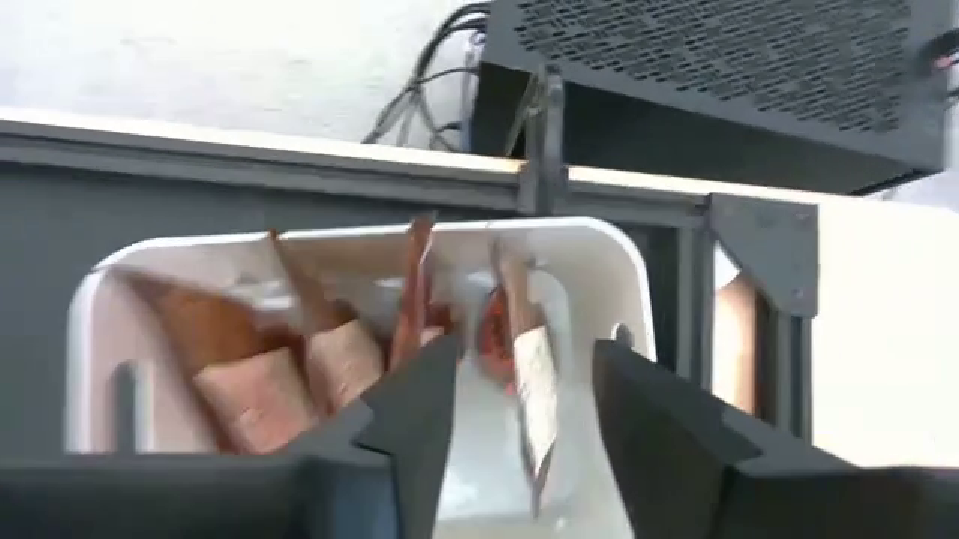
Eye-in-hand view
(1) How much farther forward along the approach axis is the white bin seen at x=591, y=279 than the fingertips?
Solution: Approx. 10.5 cm.
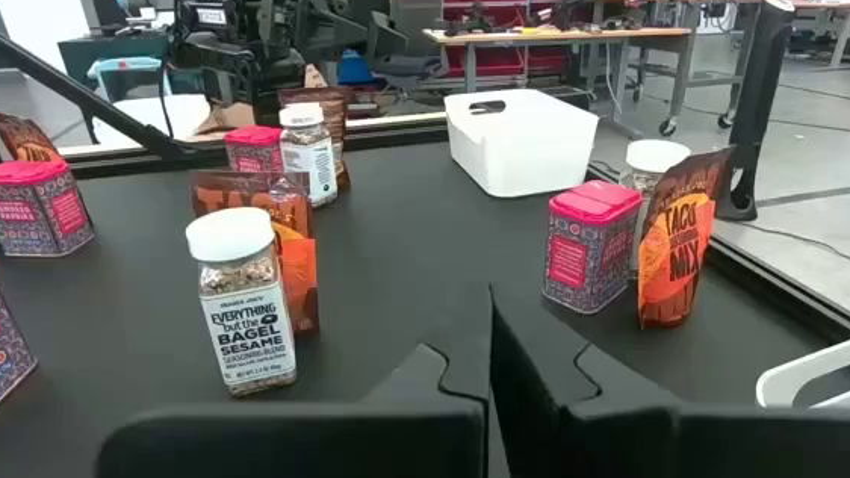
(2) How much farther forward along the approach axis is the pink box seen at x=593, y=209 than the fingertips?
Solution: Approx. 22.3 cm.
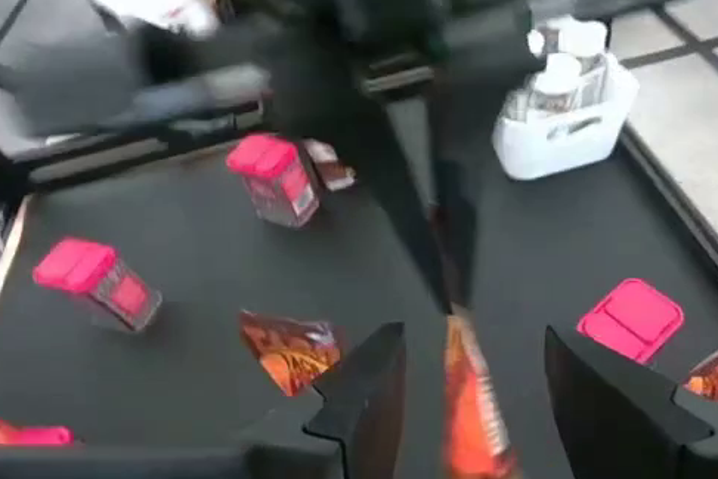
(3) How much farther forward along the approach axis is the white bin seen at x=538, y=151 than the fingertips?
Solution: Approx. 40.3 cm.
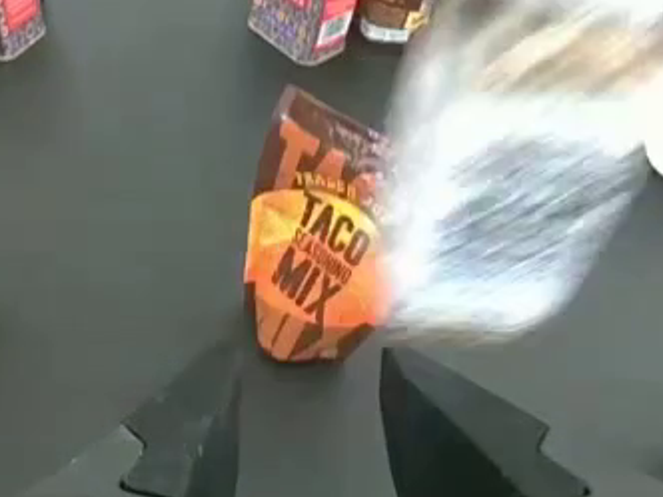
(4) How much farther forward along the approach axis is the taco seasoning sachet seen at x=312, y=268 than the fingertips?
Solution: Approx. 16.6 cm.
